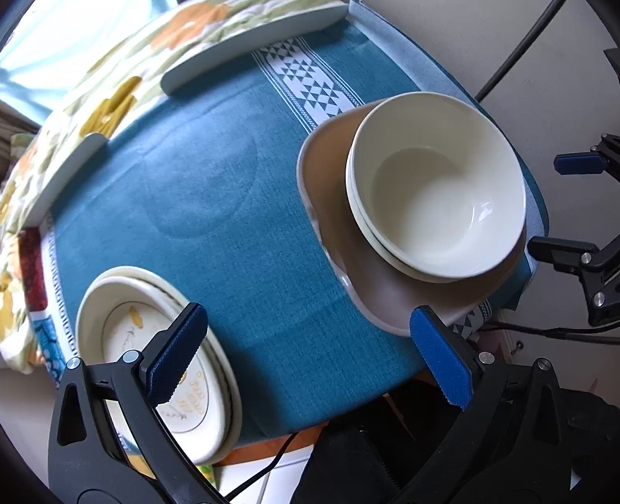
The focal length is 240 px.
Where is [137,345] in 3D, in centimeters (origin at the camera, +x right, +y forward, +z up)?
(-15.2, 16.1, -8.5)

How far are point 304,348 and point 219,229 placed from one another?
4.70 inches

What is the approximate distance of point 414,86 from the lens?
7.60 inches

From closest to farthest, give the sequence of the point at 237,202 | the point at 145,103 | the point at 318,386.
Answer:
the point at 318,386, the point at 237,202, the point at 145,103

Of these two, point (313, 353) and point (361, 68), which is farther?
point (361, 68)

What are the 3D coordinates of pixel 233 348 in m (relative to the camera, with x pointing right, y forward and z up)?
(-0.062, 0.179, -0.080)

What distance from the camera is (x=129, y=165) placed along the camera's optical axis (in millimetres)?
202

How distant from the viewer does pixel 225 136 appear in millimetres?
200

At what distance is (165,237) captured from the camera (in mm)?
192

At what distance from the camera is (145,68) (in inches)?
16.87

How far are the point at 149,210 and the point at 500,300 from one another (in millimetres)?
344

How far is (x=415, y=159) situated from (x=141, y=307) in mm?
242

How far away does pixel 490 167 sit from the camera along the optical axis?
12.1 cm

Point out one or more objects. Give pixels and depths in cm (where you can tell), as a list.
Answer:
- brown handled dish [329,217]
- blue tablecloth [216,217]: 19.3 cm

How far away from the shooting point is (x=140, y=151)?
0.667ft

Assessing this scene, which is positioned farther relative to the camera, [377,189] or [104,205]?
[104,205]

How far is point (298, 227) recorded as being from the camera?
0.188m

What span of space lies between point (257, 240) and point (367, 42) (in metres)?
0.261
